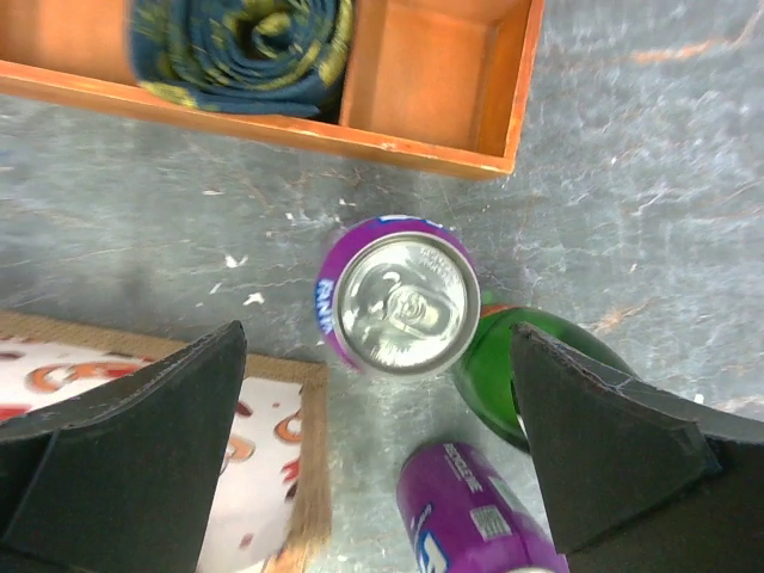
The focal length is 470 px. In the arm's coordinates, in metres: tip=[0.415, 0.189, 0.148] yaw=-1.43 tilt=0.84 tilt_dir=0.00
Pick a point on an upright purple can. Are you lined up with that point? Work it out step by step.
Upright purple can: at (400, 299)
Going straight down, the gripper lands at: (368, 331)
Error right in the image ≈ 0.012 m
Error up in the image ≈ 0.012 m
Image right, in the arm's axes = (cos(yaw), sin(yaw)) = (cos(-1.43), sin(-1.43)) = (0.140, -0.990)
Image up, in the arm's axes = (-sin(yaw), cos(yaw)) = (0.990, 0.140)
Move = error right · image right + error up · image up = 0.012 · (0.140, -0.990) + 0.012 · (0.990, 0.140) = (0.014, -0.010) m
Goal = tip + move = (0.415, 0.189) + (0.014, -0.010) = (0.429, 0.179) m
Length of the move = √(0.014² + (-0.010)²) = 0.017 m
Lined up (within 0.02 m)? 0.017 < 0.02, so yes
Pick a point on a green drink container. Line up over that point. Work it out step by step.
Green drink container: at (491, 369)
Going straight down, the gripper lands at: (368, 331)
Error right in the image ≈ 0.063 m
Error up in the image ≈ -0.025 m
Image right, in the arm's axes = (cos(yaw), sin(yaw)) = (cos(-1.43), sin(-1.43)) = (0.140, -0.990)
Image up, in the arm's axes = (-sin(yaw), cos(yaw)) = (0.990, 0.140)
Move = error right · image right + error up · image up = 0.063 · (0.140, -0.990) + (-0.025) · (0.990, 0.140) = (-0.016, -0.066) m
Goal = tip + move = (0.415, 0.189) + (-0.016, -0.066) = (0.399, 0.123) m
Length of the move = √((-0.016)² + (-0.066)²) = 0.068 m
Lined up before the move (within 0.02 m)? 0.068 ≥ 0.02, so no
